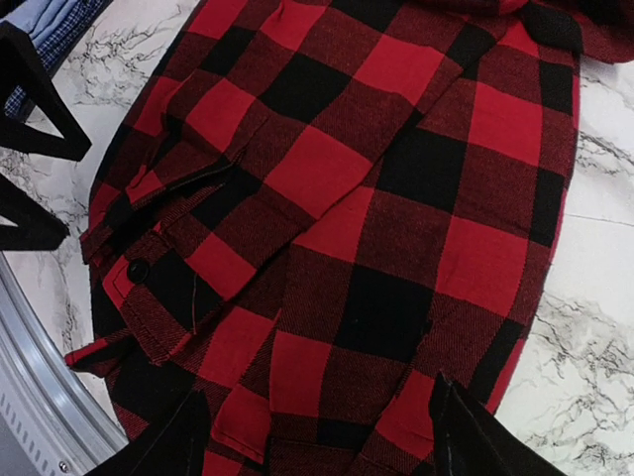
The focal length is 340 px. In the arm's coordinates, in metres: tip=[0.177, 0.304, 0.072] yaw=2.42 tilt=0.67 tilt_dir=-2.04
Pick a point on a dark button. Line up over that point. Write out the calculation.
Dark button: at (140, 267)
Where the gripper would land: (334, 373)
Gap right in the image ~ -0.090 m
Gap up in the image ~ 0.048 m
Image right, in the arm's axes = (cos(yaw), sin(yaw)) = (cos(2.42), sin(2.42)) = (-0.751, 0.661)
Image up, in the arm's axes = (-sin(yaw), cos(yaw)) = (-0.661, -0.751)
Move = gap right * image right + gap up * image up = -0.090 * (-0.751, 0.661) + 0.048 * (-0.661, -0.751) = (0.036, -0.096) m
Target = tip + move = (0.177, 0.304) + (0.036, -0.096) = (0.213, 0.208) m
Length of the move = sqrt(0.036**2 + (-0.096)**2) = 0.103 m
Lined up already (within 0.02 m)? 0.103 >= 0.02, so no
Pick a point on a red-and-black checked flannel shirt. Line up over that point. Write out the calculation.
Red-and-black checked flannel shirt: at (333, 178)
Where the gripper would land: (334, 373)
Gap right in the image ~ 0.001 m
Gap up in the image ~ 0.089 m
Image right, in the arm's axes = (cos(yaw), sin(yaw)) = (cos(2.42), sin(2.42)) = (-0.751, 0.661)
Image up, in the arm's axes = (-sin(yaw), cos(yaw)) = (-0.661, -0.751)
Move = gap right * image right + gap up * image up = 0.001 * (-0.751, 0.661) + 0.089 * (-0.661, -0.751) = (-0.060, -0.066) m
Target = tip + move = (0.177, 0.304) + (-0.060, -0.066) = (0.117, 0.238) m
Length of the move = sqrt((-0.060)**2 + (-0.066)**2) = 0.089 m
Lined up already (within 0.02 m)? 0.089 >= 0.02, so no
